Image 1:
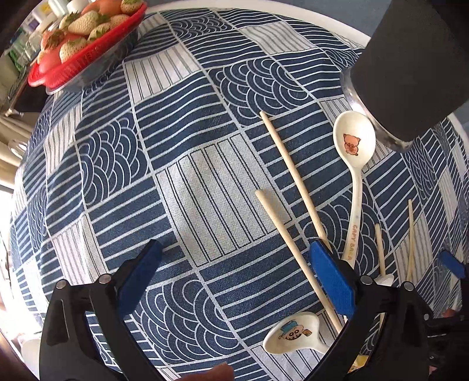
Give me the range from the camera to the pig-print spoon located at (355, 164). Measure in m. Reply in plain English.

The range from the camera to the pig-print spoon located at (355, 164) is 0.116 m.

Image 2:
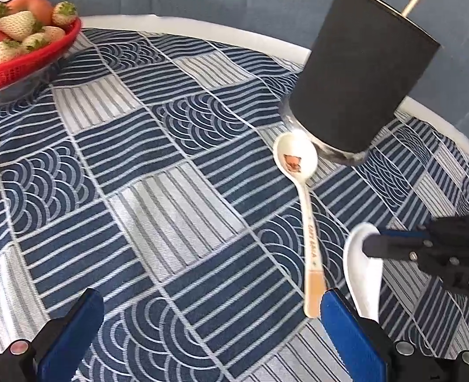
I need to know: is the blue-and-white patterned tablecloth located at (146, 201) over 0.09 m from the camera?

yep

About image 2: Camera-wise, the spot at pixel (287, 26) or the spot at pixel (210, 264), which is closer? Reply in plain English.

Comparing the spot at pixel (287, 26) with the spot at pixel (210, 264), the nearer to the camera is the spot at pixel (210, 264).

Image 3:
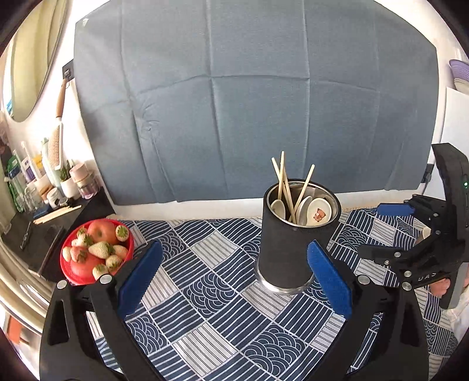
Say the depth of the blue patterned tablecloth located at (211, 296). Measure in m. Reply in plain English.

Seen from the camera, the blue patterned tablecloth located at (211, 296) lies at a depth of 0.272 m.

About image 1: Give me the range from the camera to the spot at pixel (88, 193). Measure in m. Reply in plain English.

The depth at the spot at pixel (88, 193) is 0.120 m.

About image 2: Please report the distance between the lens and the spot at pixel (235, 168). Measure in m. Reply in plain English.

The picture puts the spot at pixel (235, 168) at a depth of 0.221 m.

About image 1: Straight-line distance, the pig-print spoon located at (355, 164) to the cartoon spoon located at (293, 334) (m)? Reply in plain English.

The distance separating the pig-print spoon located at (355, 164) and the cartoon spoon located at (293, 334) is roughly 0.138 m.

